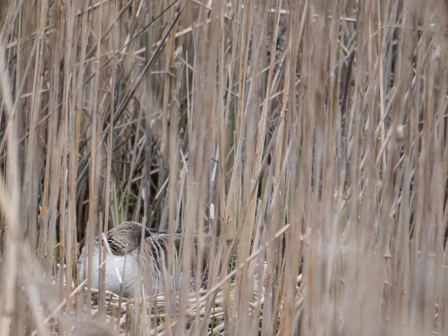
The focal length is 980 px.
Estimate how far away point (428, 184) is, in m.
2.025
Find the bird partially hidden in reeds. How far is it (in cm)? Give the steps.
Position in the image: (135, 261)
Edge pixels: (78, 261), (207, 259)
Size in the image = √((207 − 78)² + (261 − 259)²) = 129 px
True size ≈ 42.0 cm
Depth = focal length × true size / size in the image = 980 × 42.0 / 129 = 319.1 cm
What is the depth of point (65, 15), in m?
2.118
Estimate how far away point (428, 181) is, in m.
2.021
